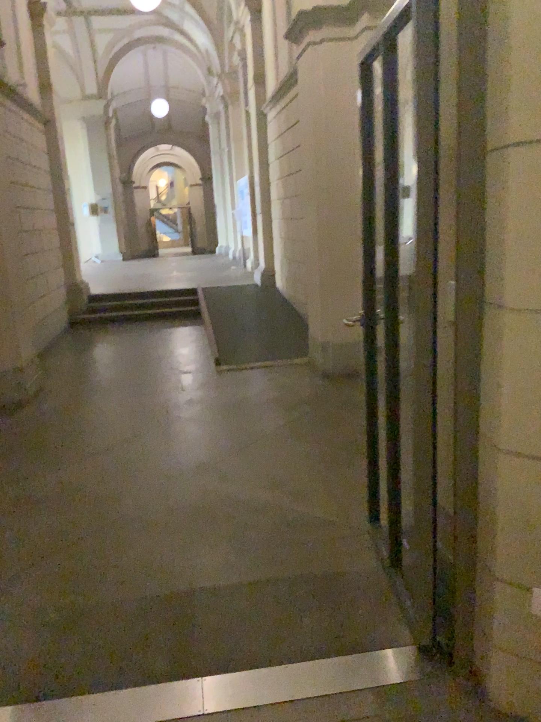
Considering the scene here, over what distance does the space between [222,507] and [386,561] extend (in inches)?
37.8

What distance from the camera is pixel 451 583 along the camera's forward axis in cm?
193

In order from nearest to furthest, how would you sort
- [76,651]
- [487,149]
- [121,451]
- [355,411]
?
[487,149]
[76,651]
[121,451]
[355,411]

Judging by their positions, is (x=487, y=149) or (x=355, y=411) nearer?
(x=487, y=149)

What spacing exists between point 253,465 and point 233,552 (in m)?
0.99

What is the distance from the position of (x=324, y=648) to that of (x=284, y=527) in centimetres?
85

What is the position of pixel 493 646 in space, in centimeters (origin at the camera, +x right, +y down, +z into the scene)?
(68, 89, 182)

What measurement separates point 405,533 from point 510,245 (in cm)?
161

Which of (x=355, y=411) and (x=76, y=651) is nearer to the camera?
(x=76, y=651)

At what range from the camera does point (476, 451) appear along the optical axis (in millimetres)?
1828

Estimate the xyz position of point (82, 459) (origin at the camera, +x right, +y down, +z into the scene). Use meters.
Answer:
(-1.21, 0.69, 3.87)

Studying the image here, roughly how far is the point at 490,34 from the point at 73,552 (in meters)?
2.59

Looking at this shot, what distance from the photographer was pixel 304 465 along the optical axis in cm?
364

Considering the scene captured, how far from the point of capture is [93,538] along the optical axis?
9.48ft

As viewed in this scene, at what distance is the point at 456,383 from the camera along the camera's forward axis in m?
2.23

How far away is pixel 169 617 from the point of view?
2.29 meters

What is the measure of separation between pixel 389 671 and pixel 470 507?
604 mm

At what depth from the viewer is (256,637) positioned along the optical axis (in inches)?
85.2

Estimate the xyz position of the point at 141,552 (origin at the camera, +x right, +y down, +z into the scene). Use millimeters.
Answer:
(-587, 913, 2744)

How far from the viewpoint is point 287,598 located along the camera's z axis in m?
2.37

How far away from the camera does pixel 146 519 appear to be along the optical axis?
3059mm

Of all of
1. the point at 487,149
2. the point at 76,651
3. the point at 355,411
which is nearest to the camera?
the point at 487,149
